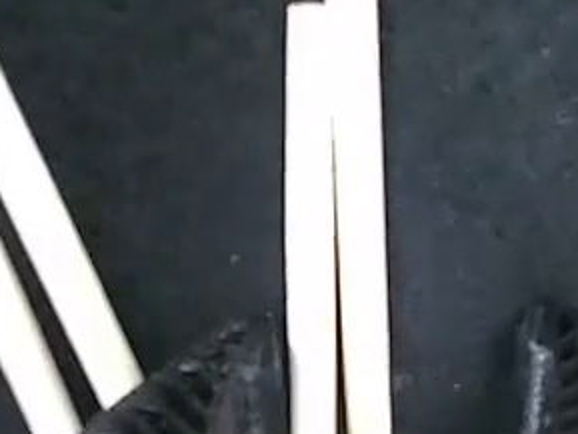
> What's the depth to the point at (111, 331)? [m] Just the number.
0.127
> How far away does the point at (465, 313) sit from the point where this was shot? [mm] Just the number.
124
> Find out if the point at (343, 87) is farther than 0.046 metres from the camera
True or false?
True
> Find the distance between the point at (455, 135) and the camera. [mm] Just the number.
115
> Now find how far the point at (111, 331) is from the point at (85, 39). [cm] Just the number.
4.0
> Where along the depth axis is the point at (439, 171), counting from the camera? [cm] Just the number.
11.7
